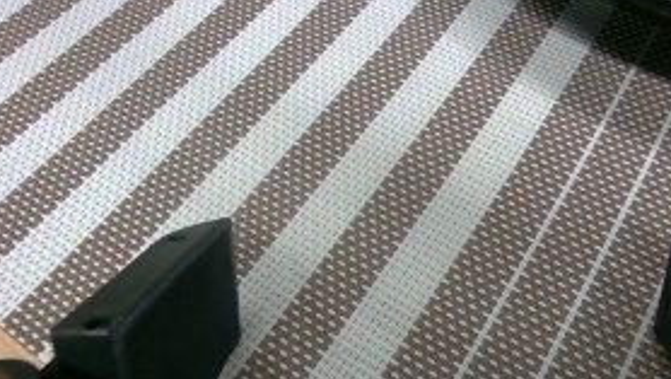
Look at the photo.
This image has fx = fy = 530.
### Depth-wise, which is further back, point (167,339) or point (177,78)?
point (177,78)

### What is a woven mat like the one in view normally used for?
Covering and protecting a surface

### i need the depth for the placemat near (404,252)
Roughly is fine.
11 centimeters

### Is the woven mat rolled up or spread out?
Spread out flat

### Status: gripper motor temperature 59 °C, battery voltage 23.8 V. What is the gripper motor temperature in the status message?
59 °C

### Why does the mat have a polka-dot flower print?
It doesn't have a flower print; it has stripes.

